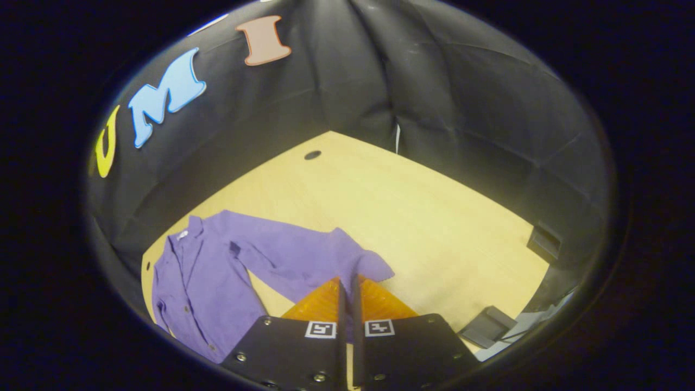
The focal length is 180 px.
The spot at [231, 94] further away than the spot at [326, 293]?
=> yes
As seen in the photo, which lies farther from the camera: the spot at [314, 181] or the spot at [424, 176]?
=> spot at [314, 181]
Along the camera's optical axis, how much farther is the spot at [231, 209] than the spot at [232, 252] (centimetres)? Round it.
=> 13
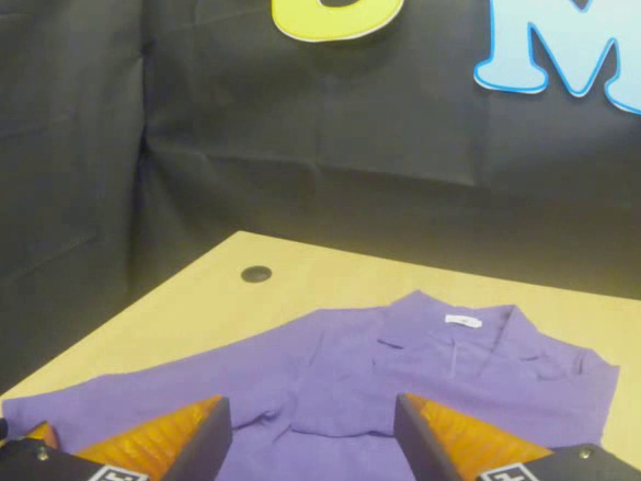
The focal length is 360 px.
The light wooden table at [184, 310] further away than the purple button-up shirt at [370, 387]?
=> yes
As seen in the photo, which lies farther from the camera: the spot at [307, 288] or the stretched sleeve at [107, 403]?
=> spot at [307, 288]
